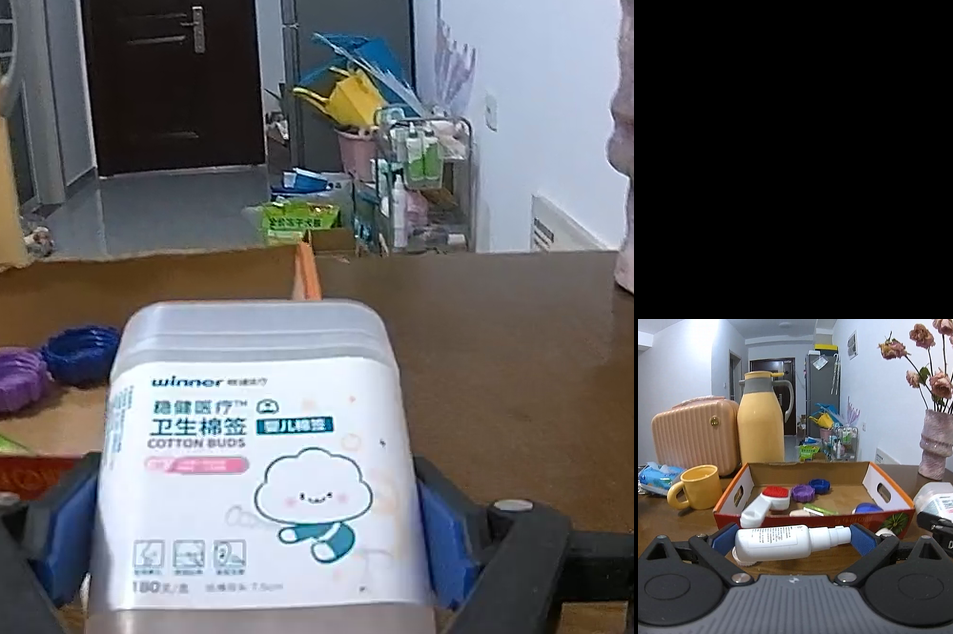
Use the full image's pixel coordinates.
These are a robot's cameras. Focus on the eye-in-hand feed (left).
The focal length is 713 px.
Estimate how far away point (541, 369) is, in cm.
41.4
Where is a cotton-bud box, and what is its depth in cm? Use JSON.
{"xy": [256, 453], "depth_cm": 11.8}
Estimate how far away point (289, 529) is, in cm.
10.8
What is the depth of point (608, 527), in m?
0.271
